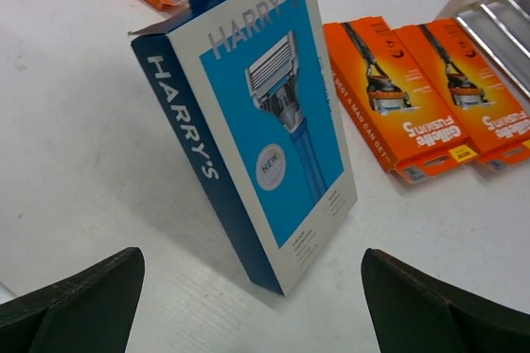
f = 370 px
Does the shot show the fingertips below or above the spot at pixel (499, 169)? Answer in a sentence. In the shot, the fingertips are below the spot at pixel (499, 169).
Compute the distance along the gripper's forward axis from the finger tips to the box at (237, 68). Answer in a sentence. Along the gripper's pointing direction, the box at (237, 68) lies ahead of the fingertips by 0.096 meters.
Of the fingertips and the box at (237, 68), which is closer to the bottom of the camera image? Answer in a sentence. The fingertips are nearer the bottom of the camera image than the box at (237, 68).
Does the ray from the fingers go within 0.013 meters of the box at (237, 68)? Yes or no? No.
